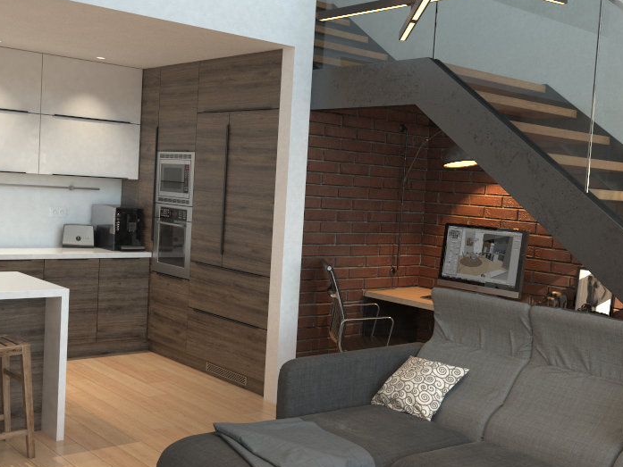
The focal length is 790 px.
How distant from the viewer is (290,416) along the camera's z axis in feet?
12.4

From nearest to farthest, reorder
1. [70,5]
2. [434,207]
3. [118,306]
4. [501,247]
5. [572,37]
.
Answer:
[572,37] < [70,5] < [501,247] < [434,207] < [118,306]

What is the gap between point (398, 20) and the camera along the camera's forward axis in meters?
4.79

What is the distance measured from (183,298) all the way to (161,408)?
1321 millimetres

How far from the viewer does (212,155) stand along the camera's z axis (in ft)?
19.7

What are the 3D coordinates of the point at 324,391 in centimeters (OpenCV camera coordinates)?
(7, 78, 390)

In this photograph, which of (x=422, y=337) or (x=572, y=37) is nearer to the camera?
(x=572, y=37)

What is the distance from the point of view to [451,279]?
225 inches

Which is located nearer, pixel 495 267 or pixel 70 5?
pixel 70 5

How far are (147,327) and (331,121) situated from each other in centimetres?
254

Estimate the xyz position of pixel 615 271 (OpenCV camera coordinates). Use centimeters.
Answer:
(141, 17, 365)

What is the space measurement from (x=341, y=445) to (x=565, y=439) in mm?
976

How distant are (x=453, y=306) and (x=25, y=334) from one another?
238 centimetres

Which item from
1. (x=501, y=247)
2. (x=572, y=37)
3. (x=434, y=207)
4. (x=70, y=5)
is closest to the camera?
(x=572, y=37)

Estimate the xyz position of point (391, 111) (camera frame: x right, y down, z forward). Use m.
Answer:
(0.59, -0.90, 5.85)

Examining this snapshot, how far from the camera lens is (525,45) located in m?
4.09

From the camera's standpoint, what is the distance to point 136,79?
680 cm

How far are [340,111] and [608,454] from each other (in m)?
3.08

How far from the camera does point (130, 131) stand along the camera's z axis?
681cm

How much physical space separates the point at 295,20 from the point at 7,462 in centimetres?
316

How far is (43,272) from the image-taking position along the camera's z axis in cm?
615

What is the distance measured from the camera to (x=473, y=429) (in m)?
3.72

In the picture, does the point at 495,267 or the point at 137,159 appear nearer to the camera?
the point at 495,267
